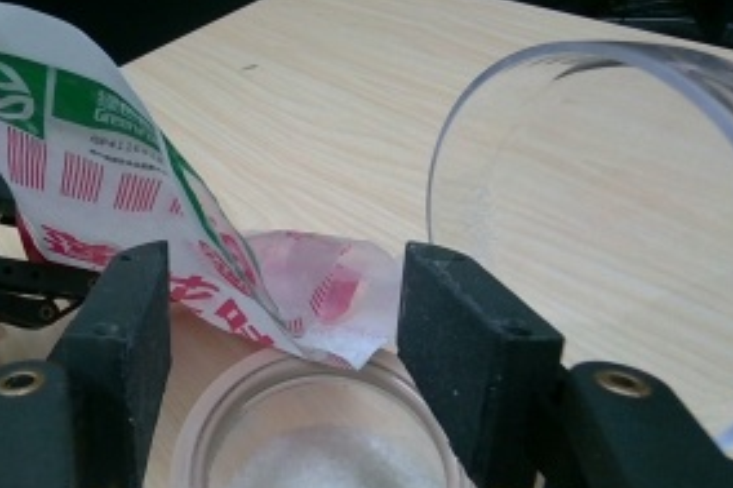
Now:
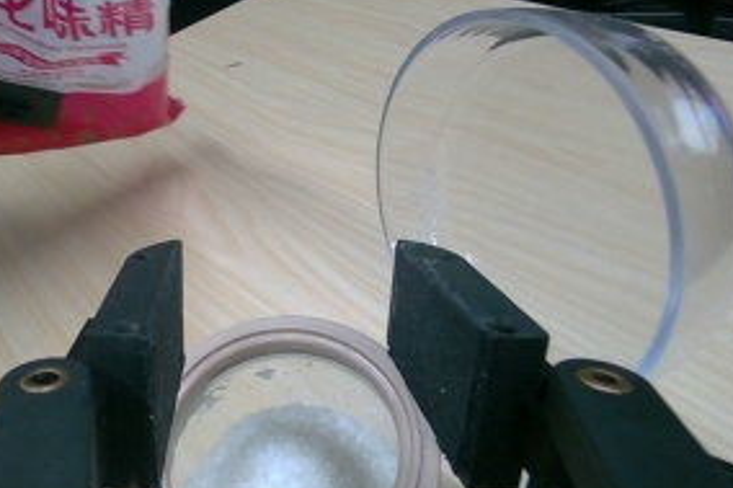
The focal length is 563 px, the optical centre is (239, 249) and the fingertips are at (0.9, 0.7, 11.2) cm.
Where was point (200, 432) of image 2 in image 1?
[231, 453]
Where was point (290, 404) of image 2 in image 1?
[322, 425]
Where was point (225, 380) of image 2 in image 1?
[258, 403]
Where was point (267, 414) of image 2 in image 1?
[298, 435]
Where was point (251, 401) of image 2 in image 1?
[283, 423]
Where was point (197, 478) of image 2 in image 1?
out of view
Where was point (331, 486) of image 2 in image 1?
out of view
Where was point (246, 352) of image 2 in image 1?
[280, 375]
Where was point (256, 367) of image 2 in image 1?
[289, 390]
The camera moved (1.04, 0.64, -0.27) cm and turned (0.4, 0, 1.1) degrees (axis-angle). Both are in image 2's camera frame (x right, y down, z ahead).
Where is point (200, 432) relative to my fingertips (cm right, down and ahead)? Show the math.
In image 1: (231, 453)
Lens distortion: small
Without the rotation = (231, 453) rotated by (-0.4, 0, -1.1) degrees = (235, 458)
Disparity in x = 235 - 200 = 35 px
Pixels from centre = 235 - 239 = -4 px
Depth = (focal length * move right - pixels from centre * move ahead) / disparity = (563 * 1.04 - (-4) * (-0.27)) / 35 = (585.52 - 1.08) / 35 = 584.44 / 35 = 16.7 cm
Right of the camera = (x - centre x) * depth / focal length = (200 - 239) * 16.7 / 563 = -1.2 cm
Down from the camera = (y - centre y) * depth / focal length = (432 - 249) * 16.7 / 563 = 5.4 cm
From the fingertips = (right, down, depth) - fingertips = (-1.2, 5.4, 16.7) - (0.9, 0.7, 11.2) = (-2.1, 4.7, 5.5) cm
If I closed now, would that point be between the fingertips? no
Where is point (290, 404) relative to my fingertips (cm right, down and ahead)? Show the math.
In image 1: (322, 425)
Lens distortion: small
Without the rotation = (322, 425) rotated by (-0.4, 0, -1.1) degrees = (326, 428)
Disparity in x = 326 - 290 = 36 px
Pixels from centre = 326 - 239 = 87 px
Depth = (focal length * move right - pixels from centre * move ahead) / disparity = (563 * 1.04 - 87 * (-0.27)) / 36 = (585.52 - (-23.49)) / 36 = 609.01 / 36 = 16.9 cm
Right of the camera = (x - centre x) * depth / focal length = (290 - 239) * 16.9 / 563 = 1.5 cm
Down from the camera = (y - centre y) * depth / focal length = (404 - 249) * 16.9 / 563 = 4.7 cm
From the fingertips = (right, down, depth) - fingertips = (1.5, 4.7, 16.9) - (0.9, 0.7, 11.2) = (0.6, 4.0, 5.7) cm
If I closed now, would that point be between the fingertips? no
